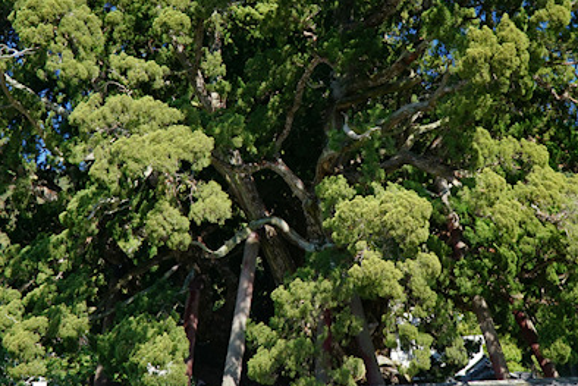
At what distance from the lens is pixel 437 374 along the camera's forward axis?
529 inches

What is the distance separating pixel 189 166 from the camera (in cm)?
1289

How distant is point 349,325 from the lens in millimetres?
11751

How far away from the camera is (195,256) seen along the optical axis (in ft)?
47.9

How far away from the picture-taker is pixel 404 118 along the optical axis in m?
13.2

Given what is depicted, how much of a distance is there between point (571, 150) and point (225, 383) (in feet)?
21.0

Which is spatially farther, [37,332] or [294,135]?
[294,135]

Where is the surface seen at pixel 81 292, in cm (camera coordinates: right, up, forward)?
(-295, -141, 1264)

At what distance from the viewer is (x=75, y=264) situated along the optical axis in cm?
1337

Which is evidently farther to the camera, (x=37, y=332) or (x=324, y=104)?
(x=324, y=104)

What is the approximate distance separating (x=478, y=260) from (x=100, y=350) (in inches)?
215

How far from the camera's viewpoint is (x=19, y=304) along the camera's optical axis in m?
12.5

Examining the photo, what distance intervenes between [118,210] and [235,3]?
12.3ft

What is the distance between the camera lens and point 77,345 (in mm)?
12371

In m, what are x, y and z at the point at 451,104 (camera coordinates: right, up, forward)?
(2.22, 1.20, 11.81)

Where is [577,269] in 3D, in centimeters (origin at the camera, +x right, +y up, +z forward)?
(395, -105, 1189)

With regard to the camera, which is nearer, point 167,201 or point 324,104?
point 167,201

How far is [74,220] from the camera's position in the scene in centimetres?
1234

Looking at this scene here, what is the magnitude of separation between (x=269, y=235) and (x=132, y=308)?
2616 mm

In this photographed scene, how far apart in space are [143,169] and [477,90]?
179 inches

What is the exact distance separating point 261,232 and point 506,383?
4.45 m
